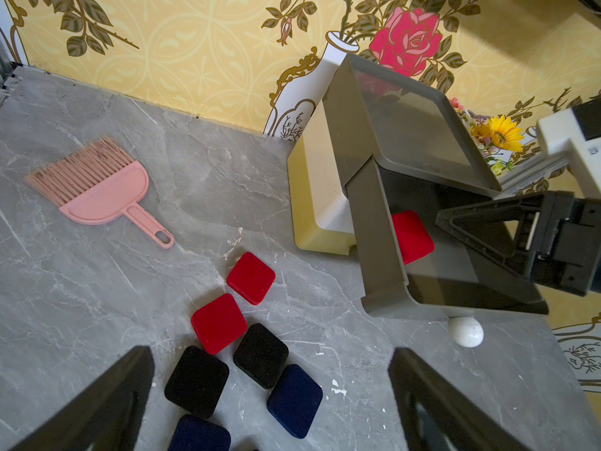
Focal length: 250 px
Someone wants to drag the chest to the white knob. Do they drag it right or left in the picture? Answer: right
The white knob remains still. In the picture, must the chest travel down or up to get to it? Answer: down
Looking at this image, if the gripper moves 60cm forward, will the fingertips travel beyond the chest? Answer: Yep
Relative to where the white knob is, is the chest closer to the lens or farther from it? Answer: farther
